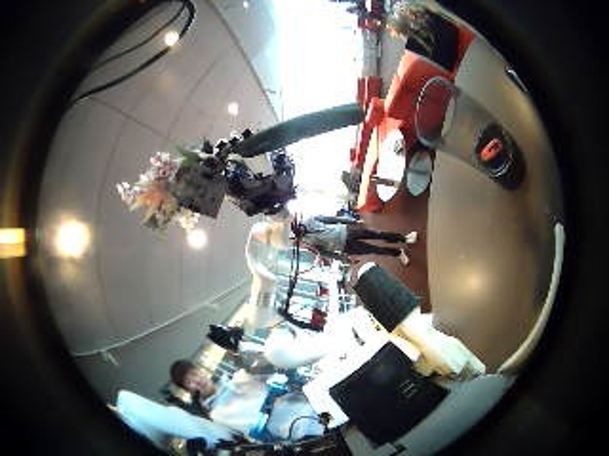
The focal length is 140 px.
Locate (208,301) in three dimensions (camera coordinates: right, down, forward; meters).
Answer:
(-1.607, 1.337, 2.055)

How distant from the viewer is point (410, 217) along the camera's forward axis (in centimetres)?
163.2

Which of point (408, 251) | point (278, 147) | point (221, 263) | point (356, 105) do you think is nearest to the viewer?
point (356, 105)

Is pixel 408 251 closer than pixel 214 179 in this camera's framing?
No

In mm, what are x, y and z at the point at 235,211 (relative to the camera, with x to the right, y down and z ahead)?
(-1305, -255, 2719)

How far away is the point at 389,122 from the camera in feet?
4.925

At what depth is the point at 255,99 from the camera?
104.82 inches

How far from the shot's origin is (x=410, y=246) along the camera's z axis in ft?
5.044

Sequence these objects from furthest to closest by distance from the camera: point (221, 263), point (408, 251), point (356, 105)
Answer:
point (221, 263) > point (408, 251) > point (356, 105)

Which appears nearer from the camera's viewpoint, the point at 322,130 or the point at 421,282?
the point at 322,130

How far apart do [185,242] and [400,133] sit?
9.577ft

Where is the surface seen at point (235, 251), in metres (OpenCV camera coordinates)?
(-1.363, 0.565, 2.819)

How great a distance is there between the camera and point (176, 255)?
4.879ft

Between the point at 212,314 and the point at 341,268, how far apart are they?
4.245 meters

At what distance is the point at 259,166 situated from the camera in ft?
0.718

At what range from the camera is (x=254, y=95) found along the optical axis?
2.556 meters

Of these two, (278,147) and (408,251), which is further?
(408,251)

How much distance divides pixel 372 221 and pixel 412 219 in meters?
1.619

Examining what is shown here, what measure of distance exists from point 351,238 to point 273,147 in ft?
5.503

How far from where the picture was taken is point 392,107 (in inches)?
40.77

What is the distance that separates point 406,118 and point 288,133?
5.918 feet

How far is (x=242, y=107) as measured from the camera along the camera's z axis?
231.9 cm

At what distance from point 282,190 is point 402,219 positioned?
2134mm
